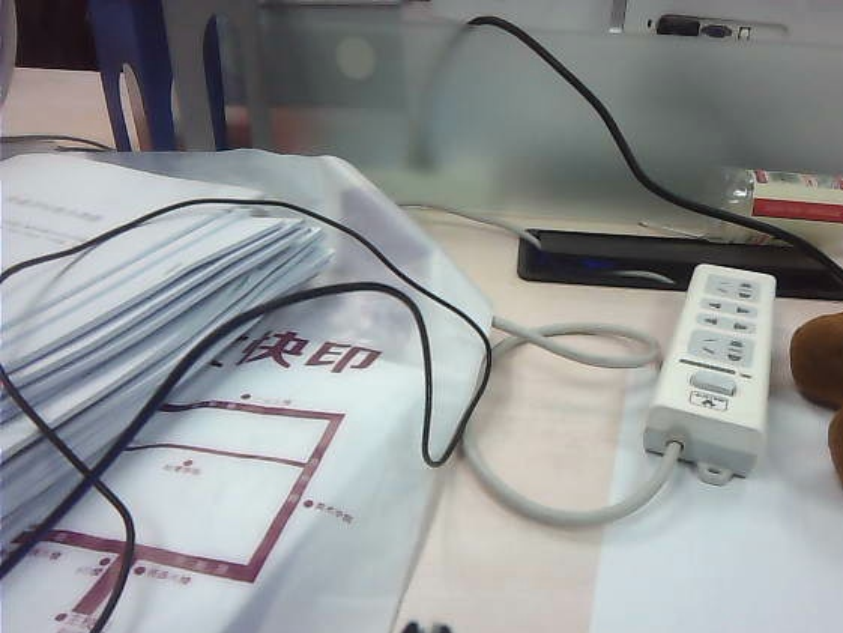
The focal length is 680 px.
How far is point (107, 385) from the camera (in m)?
0.293
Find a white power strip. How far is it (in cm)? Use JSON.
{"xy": [710, 406], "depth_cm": 34.1}
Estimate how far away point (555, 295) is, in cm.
52.2
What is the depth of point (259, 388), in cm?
34.3
